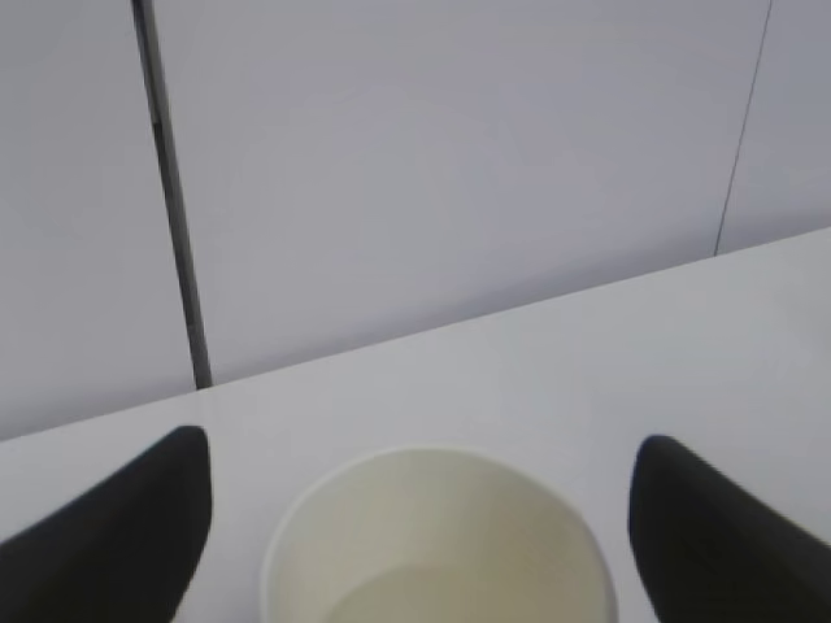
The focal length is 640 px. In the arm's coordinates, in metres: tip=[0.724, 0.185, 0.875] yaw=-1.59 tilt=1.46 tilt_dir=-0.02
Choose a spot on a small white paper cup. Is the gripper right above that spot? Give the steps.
Small white paper cup: pixel (439, 545)
Going straight down, the gripper lands: below the picture
Gap right in the picture ≈ 0.003 m
Gap up in the picture ≈ 0.035 m
Picture right, in the arm's axes = (cos(yaw), sin(yaw)) = (cos(-1.59), sin(-1.59)) = (-0.019, -1.000)
Picture up, in the arm's axes = (-sin(yaw), cos(yaw)) = (1.000, -0.019)
Move = gap right * picture right + gap up * picture up = 0.003 * (-0.019, -1.000) + 0.035 * (1.000, -0.019) = (0.035, -0.004) m
New position = tip + move = (0.724, 0.185) + (0.035, -0.004) = (0.759, 0.181) m
Length of the move = sqrt(0.035^2 + (-0.004)^2) = 0.035 m
Lined up (within 0.02 m)? 0.035 >= 0.02, so no
